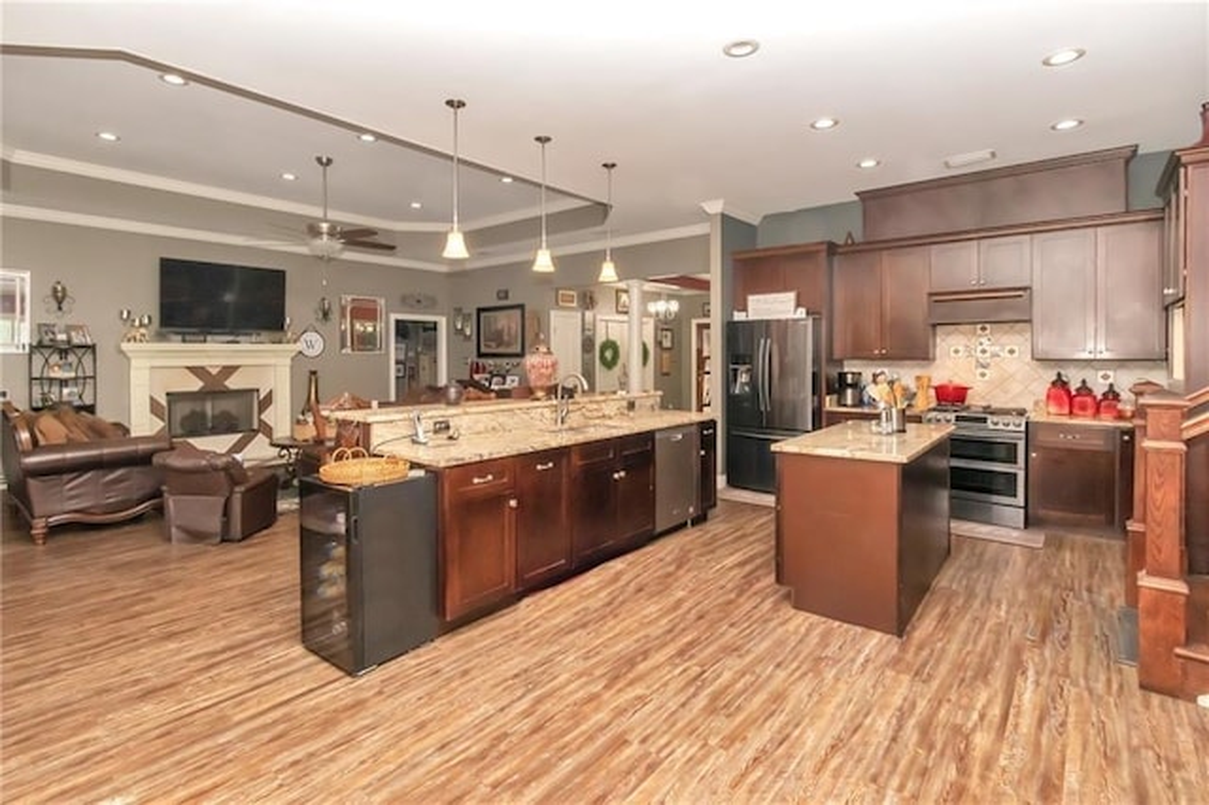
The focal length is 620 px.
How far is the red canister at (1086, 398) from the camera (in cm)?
477.3
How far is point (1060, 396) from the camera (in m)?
4.910
